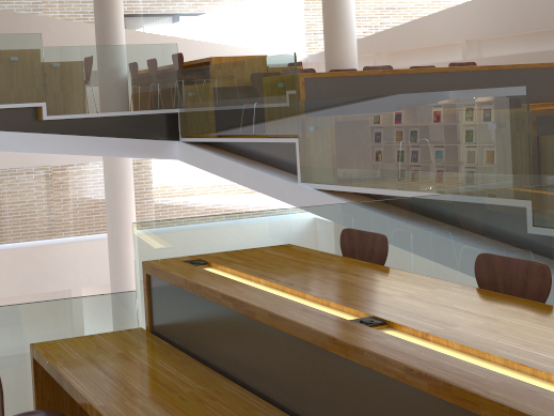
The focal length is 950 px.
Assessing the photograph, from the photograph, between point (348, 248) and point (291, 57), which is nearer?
point (348, 248)

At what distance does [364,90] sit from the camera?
30.1 ft

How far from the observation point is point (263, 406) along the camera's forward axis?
125 inches

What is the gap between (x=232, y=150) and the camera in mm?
10500

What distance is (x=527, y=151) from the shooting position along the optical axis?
649 centimetres

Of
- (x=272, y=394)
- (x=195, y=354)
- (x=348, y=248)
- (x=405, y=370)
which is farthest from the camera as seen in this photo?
(x=348, y=248)

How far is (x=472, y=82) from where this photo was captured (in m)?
9.74

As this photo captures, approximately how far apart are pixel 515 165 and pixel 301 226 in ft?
8.04

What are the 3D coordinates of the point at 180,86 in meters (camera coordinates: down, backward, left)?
(-1.42, -10.91, 1.12)

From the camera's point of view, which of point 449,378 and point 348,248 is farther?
point 348,248

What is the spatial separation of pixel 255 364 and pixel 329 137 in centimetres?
530

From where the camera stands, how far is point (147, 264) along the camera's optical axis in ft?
13.9

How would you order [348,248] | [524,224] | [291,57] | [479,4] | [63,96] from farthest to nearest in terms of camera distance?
[479,4] → [63,96] → [291,57] → [524,224] → [348,248]

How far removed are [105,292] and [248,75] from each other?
7.34 m

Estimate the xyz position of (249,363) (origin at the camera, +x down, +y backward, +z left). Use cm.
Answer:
(54, -336, 10)

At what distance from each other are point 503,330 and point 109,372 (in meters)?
1.58

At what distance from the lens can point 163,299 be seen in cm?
412

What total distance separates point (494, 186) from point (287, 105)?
274 centimetres

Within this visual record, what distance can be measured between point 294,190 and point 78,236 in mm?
7298

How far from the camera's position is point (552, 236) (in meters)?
5.27

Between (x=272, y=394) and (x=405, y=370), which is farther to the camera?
(x=272, y=394)

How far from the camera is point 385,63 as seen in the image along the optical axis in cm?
1488

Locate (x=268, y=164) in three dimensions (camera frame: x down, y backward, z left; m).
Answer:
(-0.46, -9.86, 0.09)
